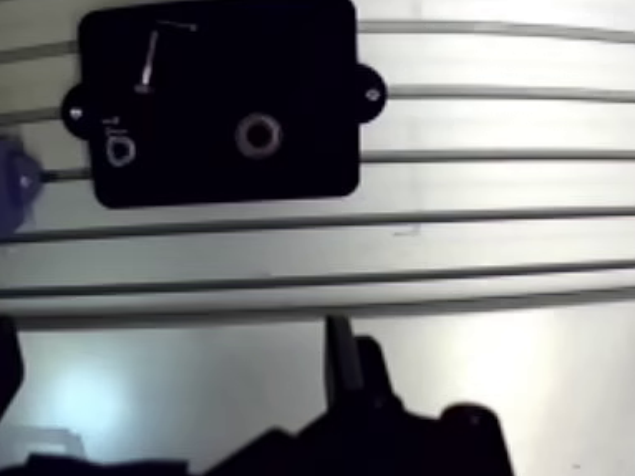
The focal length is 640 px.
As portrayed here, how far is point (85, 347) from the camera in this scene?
0.51 meters

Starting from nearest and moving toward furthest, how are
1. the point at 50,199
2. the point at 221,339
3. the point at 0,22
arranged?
the point at 0,22
the point at 50,199
the point at 221,339

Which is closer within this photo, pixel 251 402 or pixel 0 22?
pixel 0 22

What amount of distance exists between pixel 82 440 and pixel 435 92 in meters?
0.44

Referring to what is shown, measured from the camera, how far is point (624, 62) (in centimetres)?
46.7

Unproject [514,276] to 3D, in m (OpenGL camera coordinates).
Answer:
(0.169, -0.032, -0.527)

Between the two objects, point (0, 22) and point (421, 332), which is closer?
point (0, 22)

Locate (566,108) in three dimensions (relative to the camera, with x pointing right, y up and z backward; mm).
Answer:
(201, 105, -478)

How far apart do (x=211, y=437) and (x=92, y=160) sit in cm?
26.7

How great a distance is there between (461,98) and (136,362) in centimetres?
34.3

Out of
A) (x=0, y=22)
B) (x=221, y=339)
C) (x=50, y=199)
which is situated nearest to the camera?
(x=0, y=22)

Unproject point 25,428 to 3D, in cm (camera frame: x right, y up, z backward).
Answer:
(-27.6, -18.1, -53.8)

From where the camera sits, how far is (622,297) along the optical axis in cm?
53.2

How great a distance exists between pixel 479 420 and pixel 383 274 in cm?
40.6

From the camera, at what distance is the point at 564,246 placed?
519mm

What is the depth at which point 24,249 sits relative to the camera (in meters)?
0.49

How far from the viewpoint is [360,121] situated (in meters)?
0.46

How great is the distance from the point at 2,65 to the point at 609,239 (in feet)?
1.72

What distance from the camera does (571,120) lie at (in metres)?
0.48

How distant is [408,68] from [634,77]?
0.20 meters

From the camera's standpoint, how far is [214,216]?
0.49 meters

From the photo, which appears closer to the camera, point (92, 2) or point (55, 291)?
point (92, 2)

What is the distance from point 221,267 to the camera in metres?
0.51
